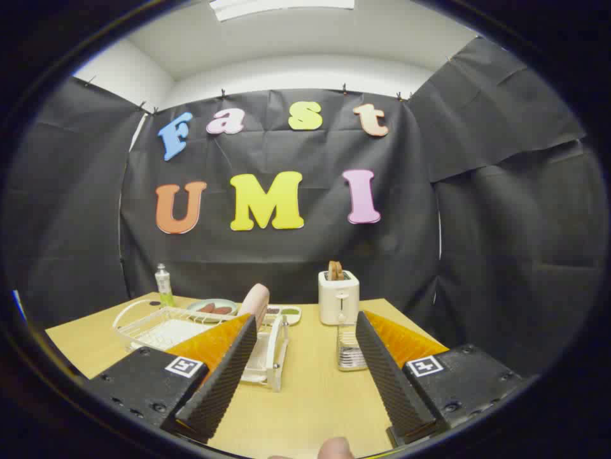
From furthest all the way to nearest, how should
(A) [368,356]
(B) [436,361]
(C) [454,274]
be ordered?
(C) [454,274] → (A) [368,356] → (B) [436,361]

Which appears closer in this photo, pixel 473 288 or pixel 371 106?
pixel 473 288

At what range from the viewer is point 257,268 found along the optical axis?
892 mm

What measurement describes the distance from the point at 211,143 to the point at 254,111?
32.1 cm

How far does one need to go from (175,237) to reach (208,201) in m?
0.27

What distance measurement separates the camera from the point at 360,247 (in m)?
0.92

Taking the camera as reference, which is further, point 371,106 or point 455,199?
point 371,106

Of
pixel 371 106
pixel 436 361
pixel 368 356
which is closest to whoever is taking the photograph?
pixel 436 361

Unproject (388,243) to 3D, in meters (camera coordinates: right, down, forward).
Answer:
(0.399, 0.077, 0.929)

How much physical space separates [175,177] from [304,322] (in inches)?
39.39

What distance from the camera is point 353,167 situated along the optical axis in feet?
3.12

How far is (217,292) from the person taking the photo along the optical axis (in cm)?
86.9

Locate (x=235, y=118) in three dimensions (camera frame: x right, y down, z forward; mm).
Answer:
(-388, -710, 929)

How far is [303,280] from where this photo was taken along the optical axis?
896 millimetres

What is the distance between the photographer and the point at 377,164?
93.1 centimetres

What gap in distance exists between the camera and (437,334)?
792 millimetres

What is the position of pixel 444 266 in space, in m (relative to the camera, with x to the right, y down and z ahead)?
(0.704, 0.207, 0.848)

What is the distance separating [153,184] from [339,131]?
3.511ft

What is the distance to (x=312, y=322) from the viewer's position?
0.61m

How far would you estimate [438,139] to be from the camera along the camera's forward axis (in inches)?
31.61

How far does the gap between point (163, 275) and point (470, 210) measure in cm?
130.0

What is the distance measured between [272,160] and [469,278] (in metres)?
1.12
